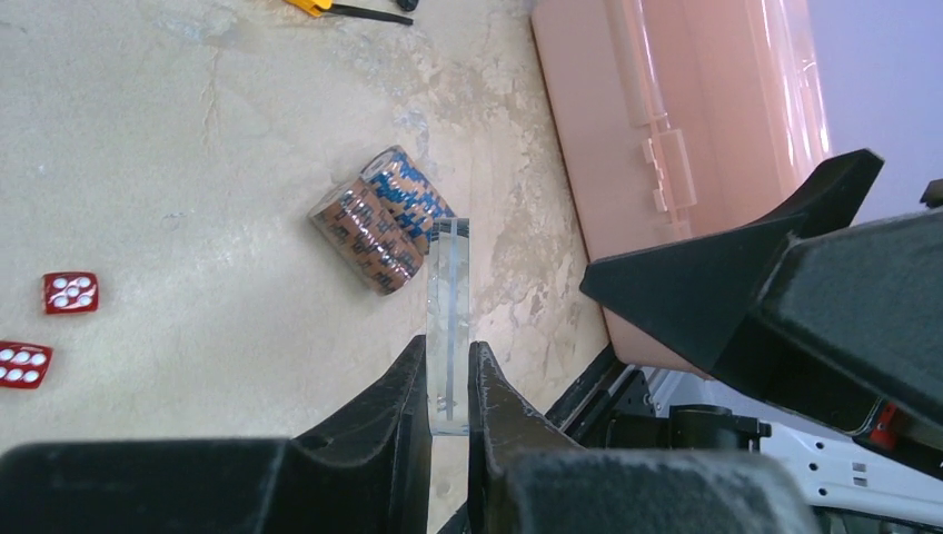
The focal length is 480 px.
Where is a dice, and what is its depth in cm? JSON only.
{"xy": [25, 358], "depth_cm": 18.7}
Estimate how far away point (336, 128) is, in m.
0.321
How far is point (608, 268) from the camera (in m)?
0.162
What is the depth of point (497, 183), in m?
0.436
